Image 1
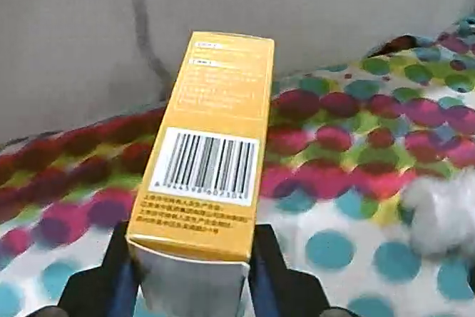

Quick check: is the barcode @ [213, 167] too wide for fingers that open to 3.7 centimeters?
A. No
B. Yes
A
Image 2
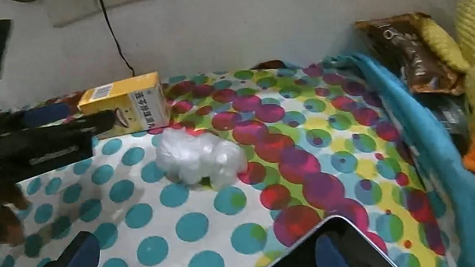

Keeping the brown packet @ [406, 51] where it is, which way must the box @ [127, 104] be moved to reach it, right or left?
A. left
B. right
B
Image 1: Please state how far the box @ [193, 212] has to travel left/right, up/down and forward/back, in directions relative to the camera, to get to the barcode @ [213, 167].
0.5 centimeters to the right, 1.0 centimeters up, 0.9 centimeters forward
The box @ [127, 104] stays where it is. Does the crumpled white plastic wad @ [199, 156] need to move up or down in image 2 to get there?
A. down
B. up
B
